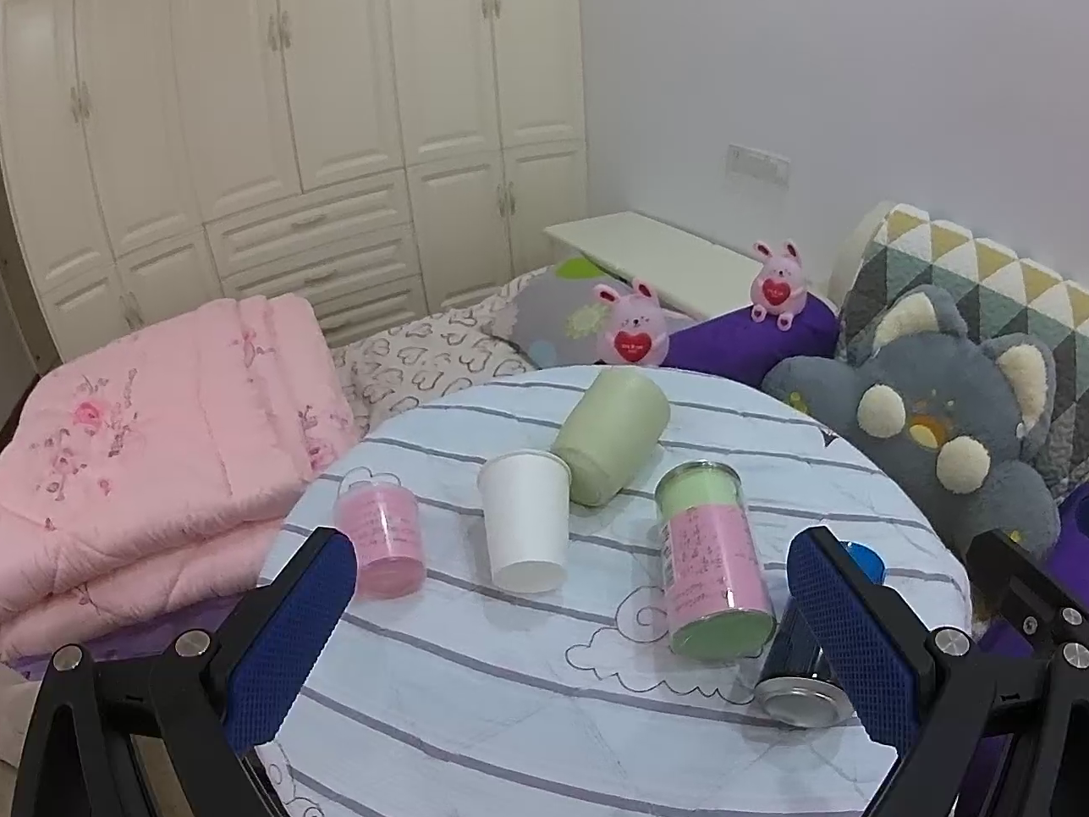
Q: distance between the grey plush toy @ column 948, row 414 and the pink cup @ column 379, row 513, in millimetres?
829 millimeters
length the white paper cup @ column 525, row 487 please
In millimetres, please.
104 millimeters
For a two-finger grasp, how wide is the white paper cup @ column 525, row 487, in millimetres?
58 millimeters
